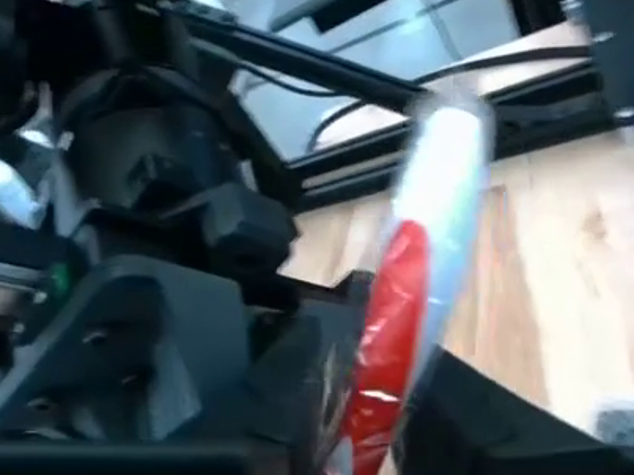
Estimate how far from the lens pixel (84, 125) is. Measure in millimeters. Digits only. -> 145
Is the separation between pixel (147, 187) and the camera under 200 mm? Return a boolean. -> True
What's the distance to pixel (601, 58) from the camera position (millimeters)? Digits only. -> 417
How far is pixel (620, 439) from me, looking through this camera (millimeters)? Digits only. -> 264
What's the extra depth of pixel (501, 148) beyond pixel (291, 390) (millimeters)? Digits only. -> 365
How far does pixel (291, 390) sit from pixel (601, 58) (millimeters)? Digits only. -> 448
